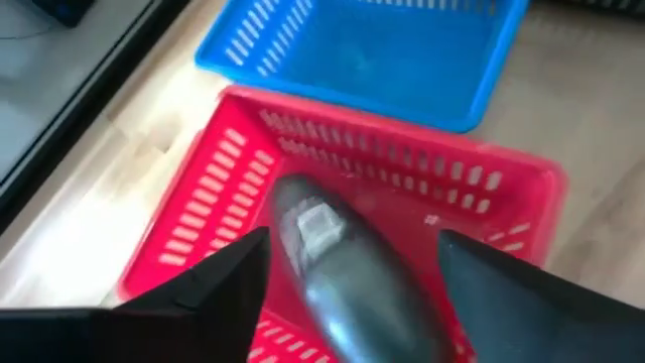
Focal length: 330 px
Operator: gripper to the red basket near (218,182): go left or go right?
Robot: Left
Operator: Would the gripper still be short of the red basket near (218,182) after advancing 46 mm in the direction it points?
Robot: Yep
